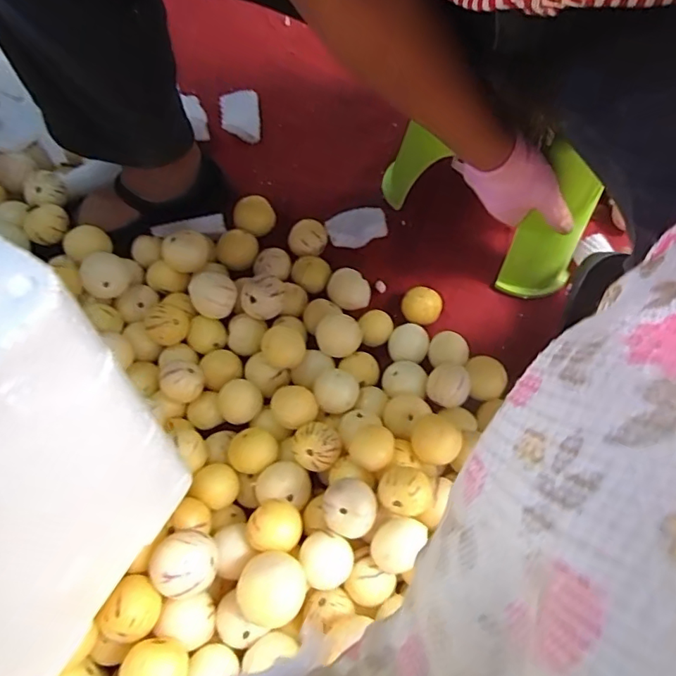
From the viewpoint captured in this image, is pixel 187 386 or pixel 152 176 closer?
pixel 187 386

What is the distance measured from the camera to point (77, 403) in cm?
24.0

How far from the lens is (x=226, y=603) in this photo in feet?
1.486

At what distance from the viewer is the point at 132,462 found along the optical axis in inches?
12.56

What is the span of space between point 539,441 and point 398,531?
414 millimetres

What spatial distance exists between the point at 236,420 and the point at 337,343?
13.6 cm

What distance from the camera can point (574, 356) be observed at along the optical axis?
0.065 metres

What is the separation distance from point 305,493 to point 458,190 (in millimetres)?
457

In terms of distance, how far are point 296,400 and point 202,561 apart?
0.562 feet

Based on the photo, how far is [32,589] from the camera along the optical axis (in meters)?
0.285

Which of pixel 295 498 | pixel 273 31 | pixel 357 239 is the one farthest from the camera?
pixel 273 31

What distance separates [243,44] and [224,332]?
0.491 meters

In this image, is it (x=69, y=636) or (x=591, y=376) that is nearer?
(x=591, y=376)

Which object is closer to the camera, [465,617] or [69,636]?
[465,617]

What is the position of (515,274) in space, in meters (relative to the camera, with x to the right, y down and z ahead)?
(0.223, -0.080, 0.627)

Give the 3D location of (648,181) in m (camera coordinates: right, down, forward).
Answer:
(0.166, -0.084, 0.264)

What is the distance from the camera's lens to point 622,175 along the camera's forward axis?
0.277m

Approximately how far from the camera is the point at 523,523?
6.0cm

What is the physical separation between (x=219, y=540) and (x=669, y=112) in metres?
0.464

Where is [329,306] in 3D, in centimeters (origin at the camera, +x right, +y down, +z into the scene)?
(-0.9, -3.8, 61.6)

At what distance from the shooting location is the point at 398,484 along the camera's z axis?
1.466 feet

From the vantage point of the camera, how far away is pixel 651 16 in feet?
0.829

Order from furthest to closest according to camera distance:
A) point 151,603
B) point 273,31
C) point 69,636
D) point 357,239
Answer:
1. point 273,31
2. point 357,239
3. point 151,603
4. point 69,636
